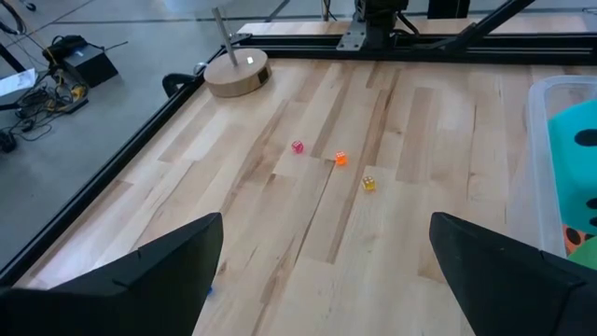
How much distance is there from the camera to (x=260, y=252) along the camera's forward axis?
0.370 m

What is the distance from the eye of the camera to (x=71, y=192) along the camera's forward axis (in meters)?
1.938

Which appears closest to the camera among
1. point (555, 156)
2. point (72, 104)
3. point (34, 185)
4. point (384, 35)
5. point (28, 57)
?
point (555, 156)

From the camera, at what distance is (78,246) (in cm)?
42.7

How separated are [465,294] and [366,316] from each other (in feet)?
0.786

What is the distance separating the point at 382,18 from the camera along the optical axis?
1.853ft

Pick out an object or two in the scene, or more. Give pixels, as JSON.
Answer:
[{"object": "clear bin", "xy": [547, 140]}]

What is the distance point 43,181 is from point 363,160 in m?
2.485

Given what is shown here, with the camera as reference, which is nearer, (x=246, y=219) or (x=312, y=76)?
(x=246, y=219)

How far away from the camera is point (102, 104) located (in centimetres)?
263.5

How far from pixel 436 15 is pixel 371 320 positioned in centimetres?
86.1

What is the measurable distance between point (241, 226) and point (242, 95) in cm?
31.2

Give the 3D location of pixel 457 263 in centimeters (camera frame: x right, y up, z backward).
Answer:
(4.7, -2.8, -9.1)

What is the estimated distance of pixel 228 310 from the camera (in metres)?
0.330

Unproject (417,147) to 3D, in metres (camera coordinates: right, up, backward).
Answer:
(0.168, 0.034, -0.437)

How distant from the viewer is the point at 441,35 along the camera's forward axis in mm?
597

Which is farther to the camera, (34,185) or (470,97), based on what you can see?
(34,185)

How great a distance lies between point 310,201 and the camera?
40.8 centimetres
